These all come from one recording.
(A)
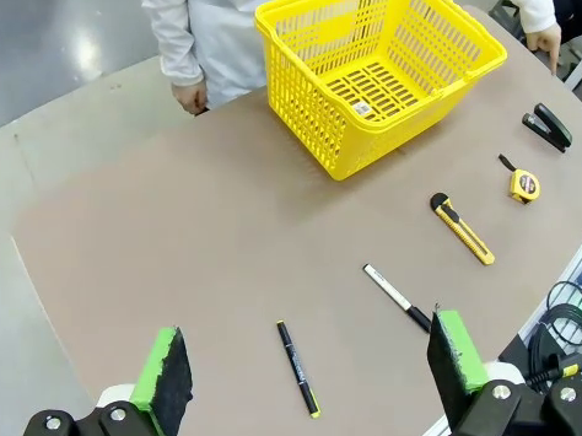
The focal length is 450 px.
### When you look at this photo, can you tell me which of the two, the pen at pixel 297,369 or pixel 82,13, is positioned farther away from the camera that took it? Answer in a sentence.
My answer is pixel 82,13.

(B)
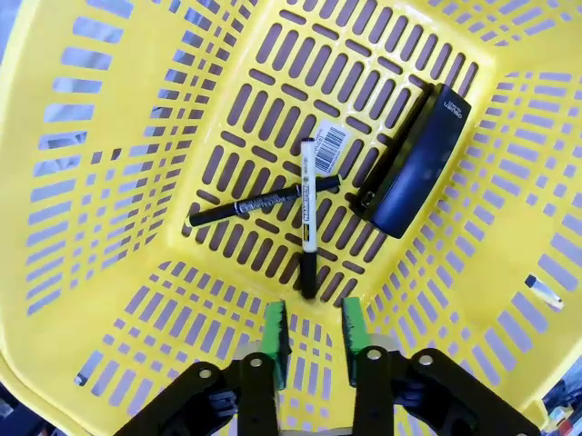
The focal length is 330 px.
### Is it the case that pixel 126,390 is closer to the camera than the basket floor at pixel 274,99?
Yes

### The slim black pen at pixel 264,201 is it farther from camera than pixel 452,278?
Yes

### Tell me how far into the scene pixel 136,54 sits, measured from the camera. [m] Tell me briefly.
0.13 meters or so.

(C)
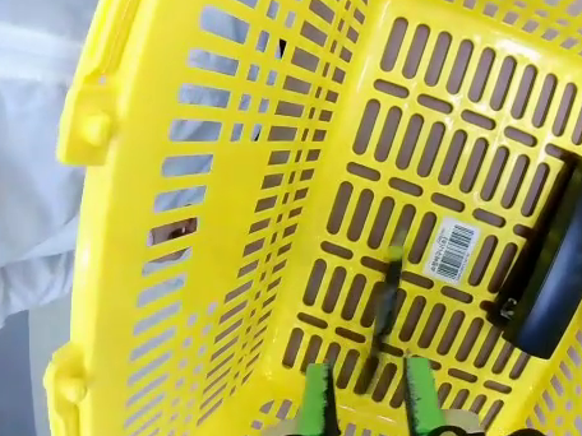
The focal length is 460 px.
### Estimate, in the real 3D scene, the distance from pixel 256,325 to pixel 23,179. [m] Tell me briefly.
roughly 0.18 meters

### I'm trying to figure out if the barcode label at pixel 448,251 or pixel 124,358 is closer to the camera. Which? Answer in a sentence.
Pixel 124,358 is the nearer one.

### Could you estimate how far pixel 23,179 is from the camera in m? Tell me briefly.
Depth: 0.26 meters.

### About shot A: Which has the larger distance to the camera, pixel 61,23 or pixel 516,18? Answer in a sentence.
The farther one is pixel 516,18.

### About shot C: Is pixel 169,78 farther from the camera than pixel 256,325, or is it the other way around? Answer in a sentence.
It would be pixel 256,325.

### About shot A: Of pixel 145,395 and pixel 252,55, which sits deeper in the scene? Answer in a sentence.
Pixel 252,55 is further.

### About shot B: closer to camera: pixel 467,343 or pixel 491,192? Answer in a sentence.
Pixel 467,343 is closest.

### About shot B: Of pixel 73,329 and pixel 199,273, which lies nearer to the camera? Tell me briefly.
Pixel 73,329.

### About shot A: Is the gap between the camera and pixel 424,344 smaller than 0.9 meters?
Yes

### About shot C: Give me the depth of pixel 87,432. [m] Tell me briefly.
Close to 0.15 meters.

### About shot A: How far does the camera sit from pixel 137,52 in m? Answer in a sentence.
It's roughly 1.95 meters from the lens.

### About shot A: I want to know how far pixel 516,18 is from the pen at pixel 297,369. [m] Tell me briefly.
Close to 2.87 meters.

